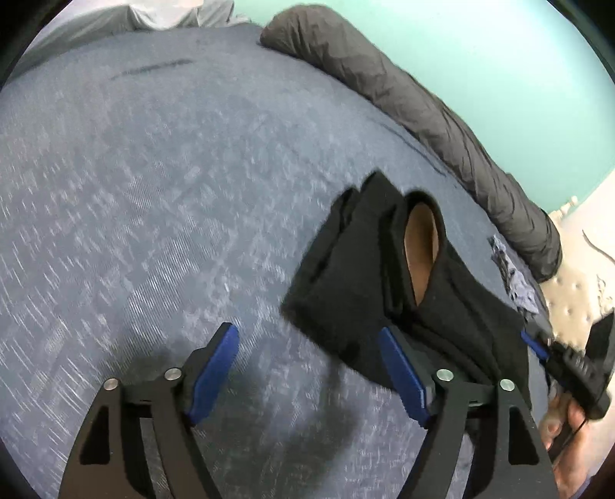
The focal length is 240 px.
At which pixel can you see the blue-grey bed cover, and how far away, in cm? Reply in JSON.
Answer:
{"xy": [153, 191], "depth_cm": 13.5}

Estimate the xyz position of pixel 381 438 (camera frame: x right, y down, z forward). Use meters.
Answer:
(0.056, 0.137, 0.141)

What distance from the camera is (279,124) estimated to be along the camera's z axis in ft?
0.900

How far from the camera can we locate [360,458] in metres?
0.124

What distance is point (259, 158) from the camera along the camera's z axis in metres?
0.212

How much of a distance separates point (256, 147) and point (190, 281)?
0.161 m

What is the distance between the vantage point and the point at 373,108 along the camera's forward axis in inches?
23.78

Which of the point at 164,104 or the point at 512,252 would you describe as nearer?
the point at 164,104

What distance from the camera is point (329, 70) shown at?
1.892 ft

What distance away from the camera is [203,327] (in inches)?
4.61

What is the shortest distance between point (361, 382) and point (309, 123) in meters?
0.350

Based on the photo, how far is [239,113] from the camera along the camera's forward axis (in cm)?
24.3

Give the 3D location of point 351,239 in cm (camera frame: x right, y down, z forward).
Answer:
(3.1, -1.7, 17.3)

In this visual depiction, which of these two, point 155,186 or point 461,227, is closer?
point 155,186

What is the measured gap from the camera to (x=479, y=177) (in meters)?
0.699

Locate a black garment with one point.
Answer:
(346, 276)

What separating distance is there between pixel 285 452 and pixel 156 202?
17.7 cm

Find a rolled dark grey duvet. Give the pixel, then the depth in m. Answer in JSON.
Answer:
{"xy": [423, 104], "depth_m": 0.616}

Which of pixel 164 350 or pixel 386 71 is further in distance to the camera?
pixel 386 71

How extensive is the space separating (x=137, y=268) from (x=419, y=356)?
149mm
